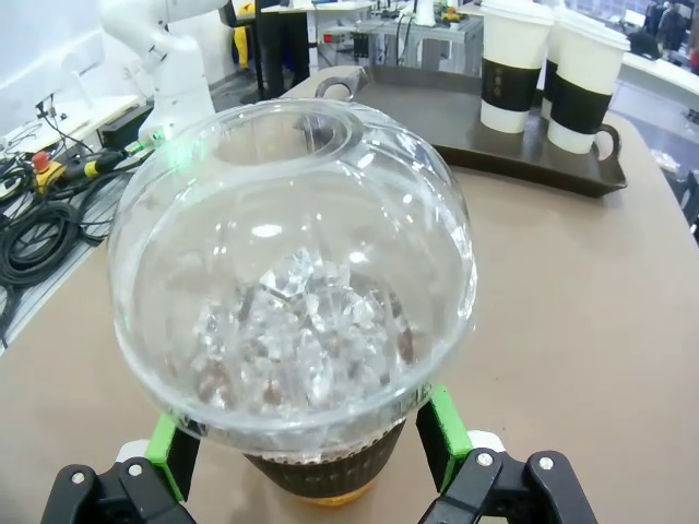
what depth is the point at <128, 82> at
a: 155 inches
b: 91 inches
b: 91 inches
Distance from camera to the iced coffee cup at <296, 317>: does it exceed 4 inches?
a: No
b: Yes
a: No
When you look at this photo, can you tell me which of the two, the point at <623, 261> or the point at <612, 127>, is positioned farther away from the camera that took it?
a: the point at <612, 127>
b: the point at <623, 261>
a: the point at <612, 127>
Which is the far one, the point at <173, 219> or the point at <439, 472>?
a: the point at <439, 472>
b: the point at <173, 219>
a: the point at <439, 472>
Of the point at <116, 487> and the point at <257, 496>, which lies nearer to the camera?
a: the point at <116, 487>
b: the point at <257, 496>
a: the point at <116, 487>
